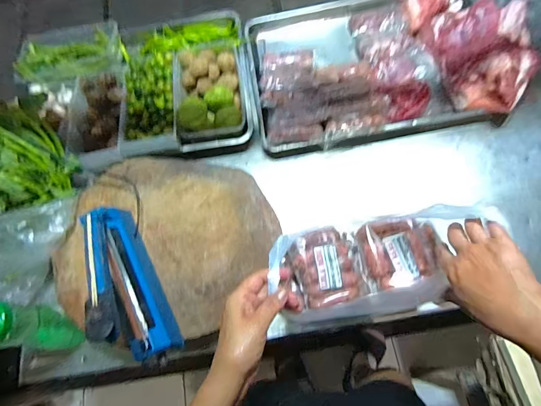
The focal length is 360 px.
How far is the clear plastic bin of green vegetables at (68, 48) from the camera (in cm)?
94.5
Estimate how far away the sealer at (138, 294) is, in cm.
61.0
